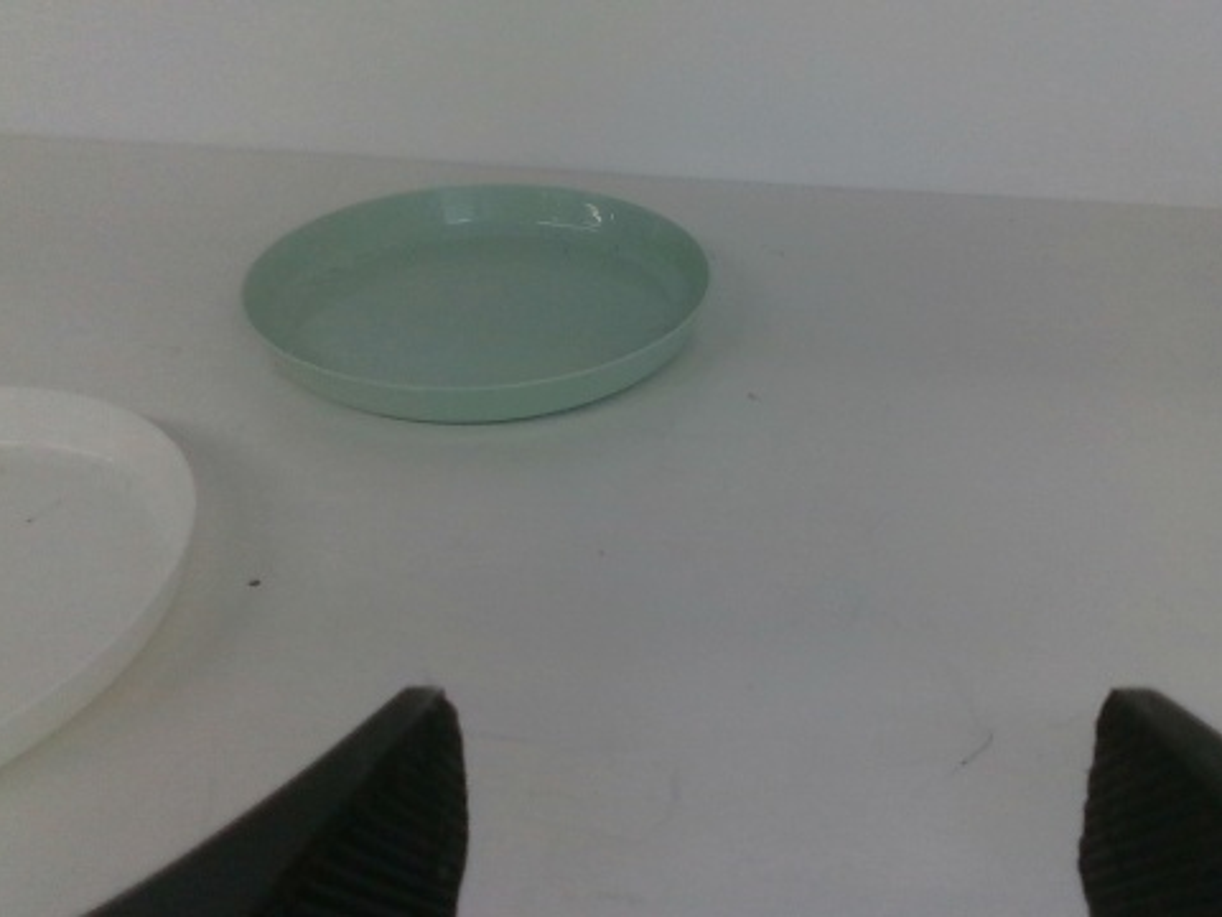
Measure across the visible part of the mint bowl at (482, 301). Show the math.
Actual span ≈ 17.8 cm
Opposite edges: (243, 304), (701, 304)
Span in pixels = 701 - 243 = 458 px
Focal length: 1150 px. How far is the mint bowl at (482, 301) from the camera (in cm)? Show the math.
Depth = focal length * actual span / span in pixels = 1150 * 17.8 / 458 = 44.7 cm
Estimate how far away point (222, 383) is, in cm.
43.0
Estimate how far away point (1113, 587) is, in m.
0.35
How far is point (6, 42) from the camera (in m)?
0.60
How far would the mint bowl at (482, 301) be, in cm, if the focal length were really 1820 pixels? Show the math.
Depth = focal length * actual span / span in pixels = 1820 * 17.8 / 458 = 70.7 cm
